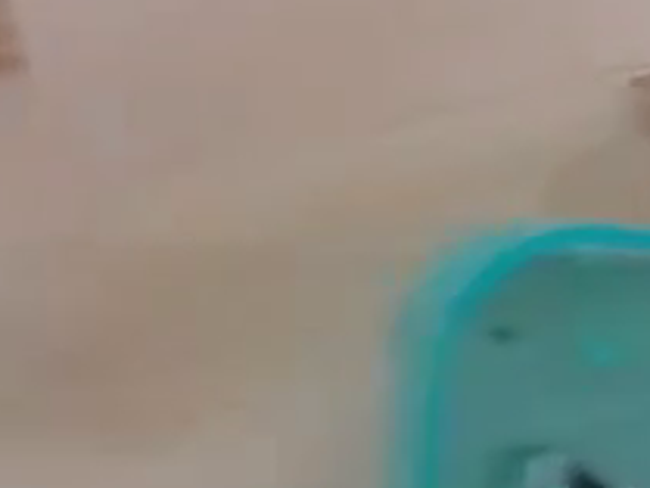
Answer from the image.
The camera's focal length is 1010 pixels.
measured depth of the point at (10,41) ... 169 millimetres
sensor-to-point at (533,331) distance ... 179 millimetres
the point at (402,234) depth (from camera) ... 176 millimetres
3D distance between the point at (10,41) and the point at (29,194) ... 23 millimetres
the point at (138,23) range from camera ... 170 millimetres
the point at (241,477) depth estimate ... 179 millimetres
